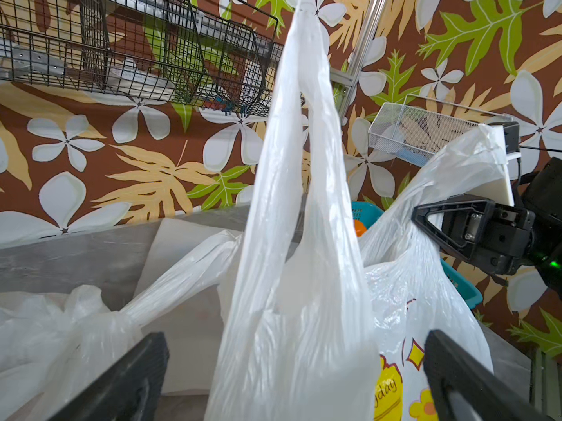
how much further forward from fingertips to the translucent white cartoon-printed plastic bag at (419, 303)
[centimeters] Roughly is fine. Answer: Still 12 cm.
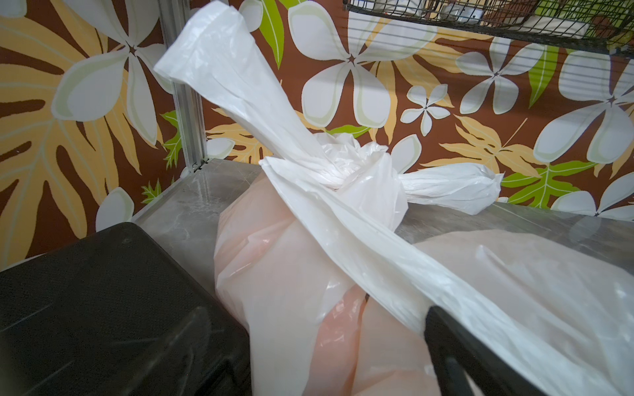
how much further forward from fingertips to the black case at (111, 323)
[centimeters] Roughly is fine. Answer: Still 3 cm.
